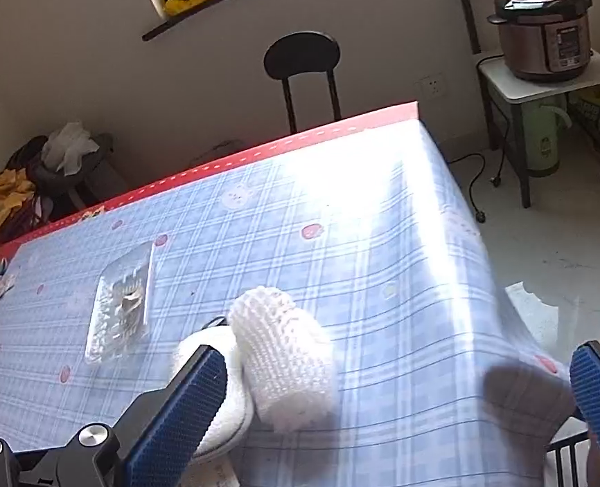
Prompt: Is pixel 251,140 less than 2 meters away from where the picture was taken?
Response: yes

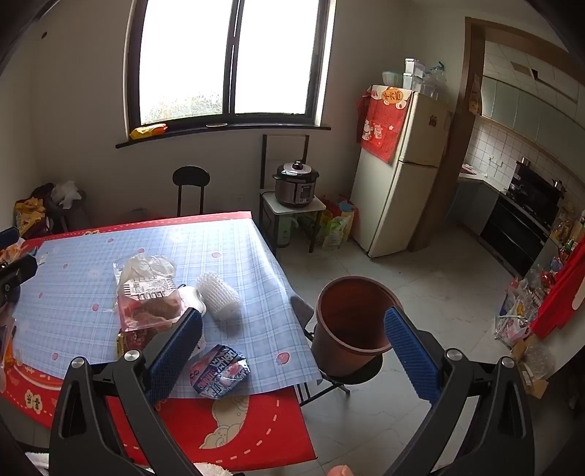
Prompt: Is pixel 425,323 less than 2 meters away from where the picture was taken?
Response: yes

